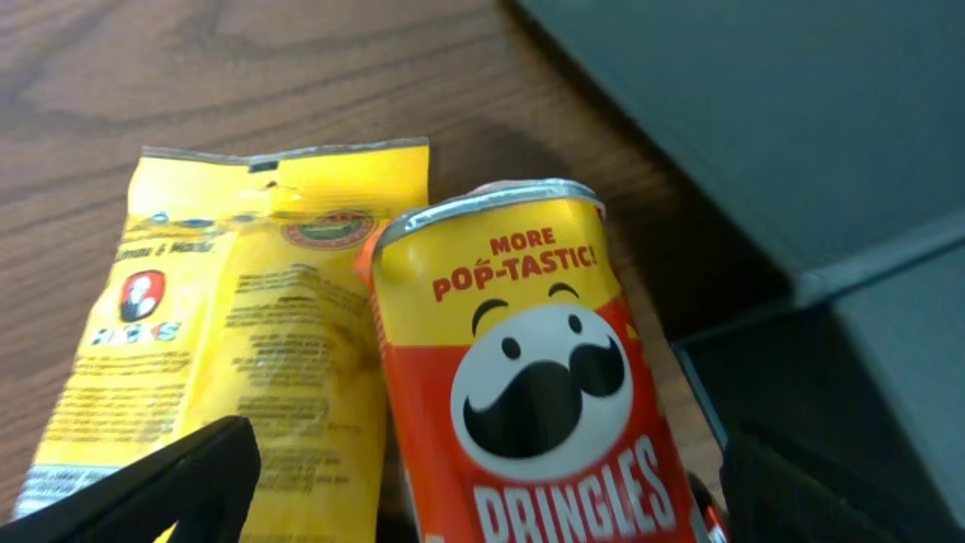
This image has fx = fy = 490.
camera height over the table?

167 mm

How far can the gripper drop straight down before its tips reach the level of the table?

67 mm

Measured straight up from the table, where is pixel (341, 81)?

0 mm

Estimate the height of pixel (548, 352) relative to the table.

65 mm

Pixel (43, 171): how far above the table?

0 mm

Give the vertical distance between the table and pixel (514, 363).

65 mm

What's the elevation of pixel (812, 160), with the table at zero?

69 mm

